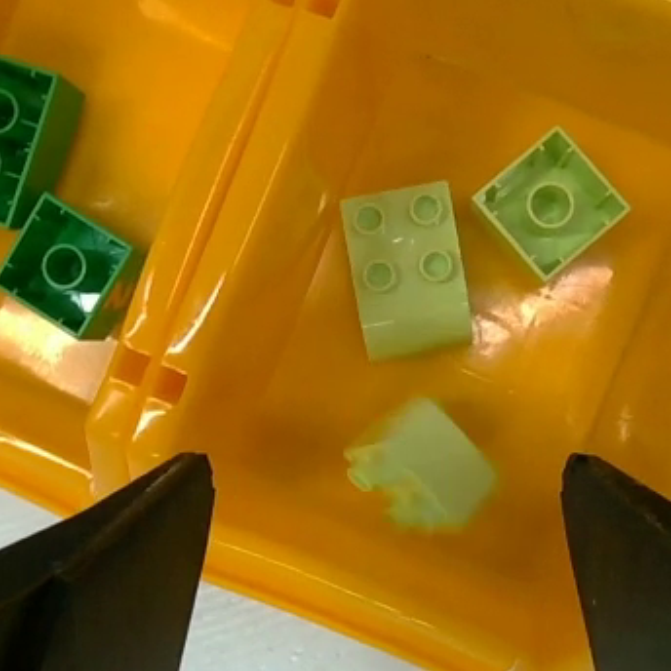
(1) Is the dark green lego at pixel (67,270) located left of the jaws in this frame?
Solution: Yep
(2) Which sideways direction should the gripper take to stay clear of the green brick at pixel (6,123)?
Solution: Right
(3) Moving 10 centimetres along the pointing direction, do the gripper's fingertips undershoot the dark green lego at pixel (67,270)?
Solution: Nope
